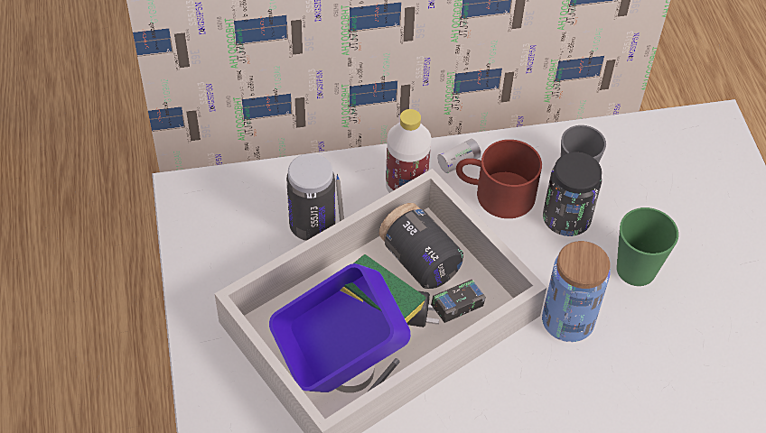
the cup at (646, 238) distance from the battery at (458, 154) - 31 cm.
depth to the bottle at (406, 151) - 184 cm.
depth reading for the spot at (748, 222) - 192 cm.
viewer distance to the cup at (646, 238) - 184 cm.
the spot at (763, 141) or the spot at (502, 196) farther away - The spot at (763, 141).
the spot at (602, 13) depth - 231 cm.
